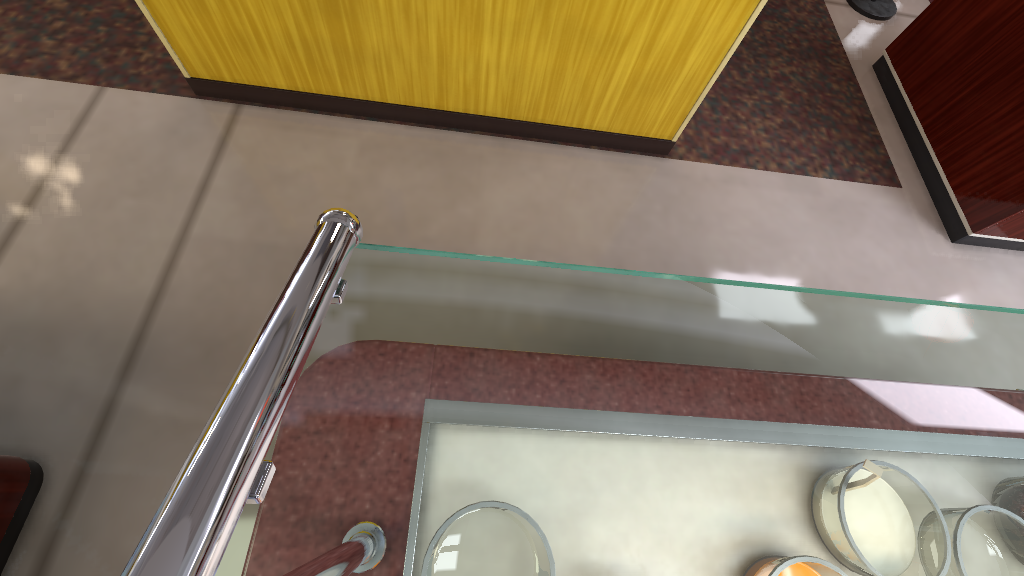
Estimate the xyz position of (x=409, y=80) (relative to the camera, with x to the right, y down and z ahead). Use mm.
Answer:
(-466, -943, 1959)

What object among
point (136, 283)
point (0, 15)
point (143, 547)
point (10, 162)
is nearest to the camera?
point (143, 547)

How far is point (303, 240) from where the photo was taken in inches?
72.18

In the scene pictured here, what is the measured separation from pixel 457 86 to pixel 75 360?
181.3 cm

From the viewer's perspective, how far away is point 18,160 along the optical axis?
1820 mm

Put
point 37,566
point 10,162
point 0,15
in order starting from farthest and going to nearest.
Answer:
point 0,15 → point 10,162 → point 37,566

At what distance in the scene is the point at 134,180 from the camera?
1.849m

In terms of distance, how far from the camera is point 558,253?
6.454ft

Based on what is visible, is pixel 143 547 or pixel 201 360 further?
pixel 201 360

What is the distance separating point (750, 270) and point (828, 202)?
71.7 cm

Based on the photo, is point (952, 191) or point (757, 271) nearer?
point (757, 271)

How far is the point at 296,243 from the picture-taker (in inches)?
71.79

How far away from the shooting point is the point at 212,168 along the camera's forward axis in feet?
6.307

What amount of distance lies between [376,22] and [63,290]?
1572 millimetres

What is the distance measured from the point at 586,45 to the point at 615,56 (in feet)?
0.447

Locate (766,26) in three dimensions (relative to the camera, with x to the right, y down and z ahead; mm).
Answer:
(1724, -1771, 2918)

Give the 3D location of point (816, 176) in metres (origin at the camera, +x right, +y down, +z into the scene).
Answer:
(1.684, -0.617, 2.383)

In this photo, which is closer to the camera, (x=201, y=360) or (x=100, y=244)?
(x=201, y=360)

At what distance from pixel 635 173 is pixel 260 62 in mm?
1826

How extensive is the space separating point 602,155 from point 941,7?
2.187 meters

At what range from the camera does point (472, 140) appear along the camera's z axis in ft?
7.150

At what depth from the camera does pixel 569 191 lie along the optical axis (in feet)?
6.965

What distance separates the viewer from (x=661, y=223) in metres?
2.113
